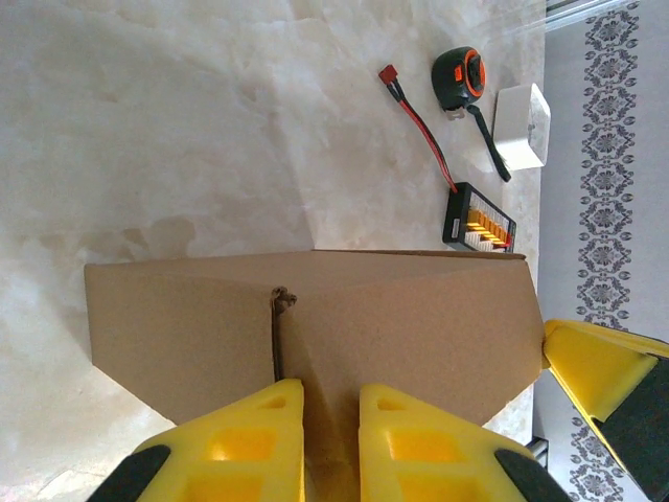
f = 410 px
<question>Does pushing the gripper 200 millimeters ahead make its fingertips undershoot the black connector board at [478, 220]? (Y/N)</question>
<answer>Y</answer>
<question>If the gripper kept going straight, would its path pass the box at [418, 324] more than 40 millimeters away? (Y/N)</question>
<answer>N</answer>
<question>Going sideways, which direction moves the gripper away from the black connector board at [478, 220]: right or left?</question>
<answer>Left</answer>
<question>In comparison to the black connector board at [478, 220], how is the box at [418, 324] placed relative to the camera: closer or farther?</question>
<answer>Closer</answer>
